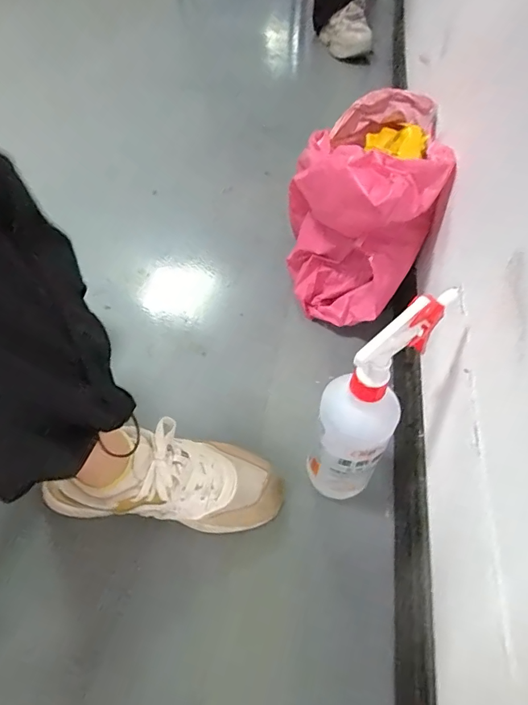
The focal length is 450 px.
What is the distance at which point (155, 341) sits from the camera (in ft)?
2.141

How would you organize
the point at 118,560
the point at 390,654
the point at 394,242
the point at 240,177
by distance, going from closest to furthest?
1. the point at 390,654
2. the point at 118,560
3. the point at 394,242
4. the point at 240,177

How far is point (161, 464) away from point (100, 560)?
136 millimetres

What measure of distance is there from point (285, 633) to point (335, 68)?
1611mm

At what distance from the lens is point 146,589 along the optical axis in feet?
1.535

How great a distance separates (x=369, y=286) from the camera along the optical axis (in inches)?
24.21

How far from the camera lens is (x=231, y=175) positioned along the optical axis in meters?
1.535

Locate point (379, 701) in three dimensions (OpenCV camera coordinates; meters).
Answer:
(0.104, 0.314, 0.409)

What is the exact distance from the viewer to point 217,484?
0.466 meters

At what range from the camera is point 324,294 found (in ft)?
2.199

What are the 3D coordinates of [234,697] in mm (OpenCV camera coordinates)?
(-27, 321, 423)

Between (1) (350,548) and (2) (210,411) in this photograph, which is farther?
(2) (210,411)

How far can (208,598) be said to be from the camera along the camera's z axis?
1.533ft

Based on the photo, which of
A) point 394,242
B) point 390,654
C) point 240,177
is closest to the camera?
point 390,654

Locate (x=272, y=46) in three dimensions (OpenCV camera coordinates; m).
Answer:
(0.040, -1.396, 2.080)

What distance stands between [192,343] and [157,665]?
38.5cm

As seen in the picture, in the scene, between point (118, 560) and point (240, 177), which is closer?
point (118, 560)

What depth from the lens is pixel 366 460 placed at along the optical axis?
0.433 metres

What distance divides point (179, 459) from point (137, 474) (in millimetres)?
50

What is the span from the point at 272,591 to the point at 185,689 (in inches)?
4.57

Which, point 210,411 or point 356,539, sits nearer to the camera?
point 356,539

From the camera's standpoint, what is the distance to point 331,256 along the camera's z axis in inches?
25.25

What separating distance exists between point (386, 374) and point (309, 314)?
0.327 meters
